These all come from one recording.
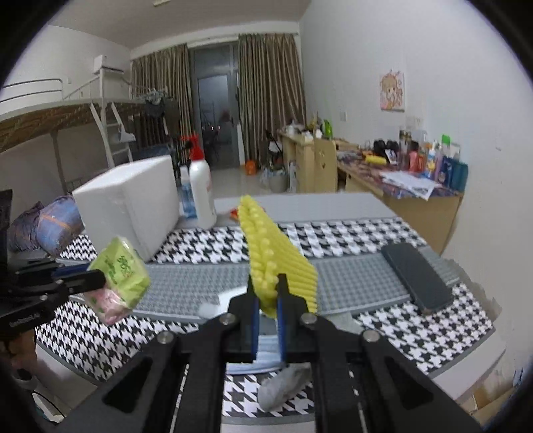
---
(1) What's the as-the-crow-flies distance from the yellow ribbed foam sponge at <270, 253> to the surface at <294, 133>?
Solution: My estimate is 279.2 centimeters.
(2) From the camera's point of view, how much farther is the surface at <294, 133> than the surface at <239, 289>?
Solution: It's 227.5 centimeters deeper.
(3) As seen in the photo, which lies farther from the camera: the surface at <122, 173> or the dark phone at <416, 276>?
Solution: Probably the surface at <122, 173>.
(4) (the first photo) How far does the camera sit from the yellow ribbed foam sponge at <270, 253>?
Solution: 10.0 centimeters or so.
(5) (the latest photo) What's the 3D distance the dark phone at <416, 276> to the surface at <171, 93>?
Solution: Approximately 418.9 centimeters.
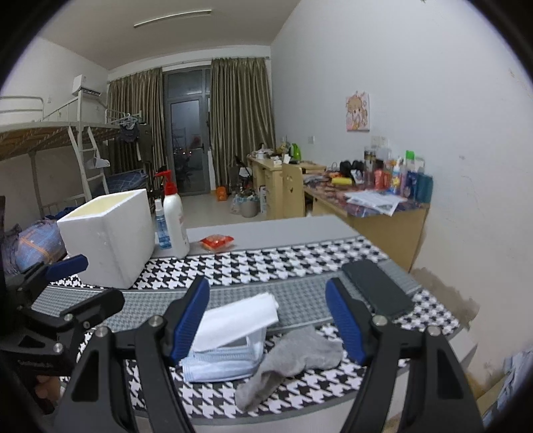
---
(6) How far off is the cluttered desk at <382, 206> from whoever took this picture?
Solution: It's roughly 74.9 centimeters from the lens.
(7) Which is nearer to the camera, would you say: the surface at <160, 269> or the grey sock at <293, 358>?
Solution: The grey sock at <293, 358>, it seems.
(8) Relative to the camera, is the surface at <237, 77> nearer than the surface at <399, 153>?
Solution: No.
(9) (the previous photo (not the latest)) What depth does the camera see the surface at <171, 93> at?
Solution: The depth is 289.0 centimeters.
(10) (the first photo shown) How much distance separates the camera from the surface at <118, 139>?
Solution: Roughly 157.6 centimeters from the viewpoint.
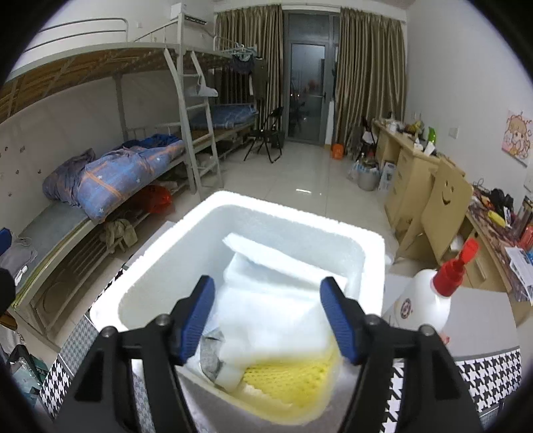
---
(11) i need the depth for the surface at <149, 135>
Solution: That's 191.7 centimeters.
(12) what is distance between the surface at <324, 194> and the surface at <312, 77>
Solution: Just about 231.5 centimeters.
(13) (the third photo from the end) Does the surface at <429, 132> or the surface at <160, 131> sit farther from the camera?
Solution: The surface at <160, 131> is deeper.
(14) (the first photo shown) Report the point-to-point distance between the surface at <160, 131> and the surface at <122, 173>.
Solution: Approximately 374.5 centimeters.
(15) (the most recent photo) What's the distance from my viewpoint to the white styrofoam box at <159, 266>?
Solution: I'd say 13.9 centimeters.
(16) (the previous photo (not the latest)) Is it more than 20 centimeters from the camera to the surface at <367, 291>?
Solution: Yes.
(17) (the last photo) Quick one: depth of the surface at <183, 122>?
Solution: Roughly 134.9 centimeters from the viewpoint.
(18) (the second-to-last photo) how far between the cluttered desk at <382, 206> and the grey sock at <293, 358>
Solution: Looks like 74.7 centimeters.
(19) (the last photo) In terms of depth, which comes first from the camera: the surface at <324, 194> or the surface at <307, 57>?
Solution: Pretty sure it's the surface at <324, 194>.
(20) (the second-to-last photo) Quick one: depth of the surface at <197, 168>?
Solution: The camera is 374.6 centimeters from the surface at <197, 168>.
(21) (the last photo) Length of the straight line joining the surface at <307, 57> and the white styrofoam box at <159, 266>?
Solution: It comes to 383.8 centimeters.
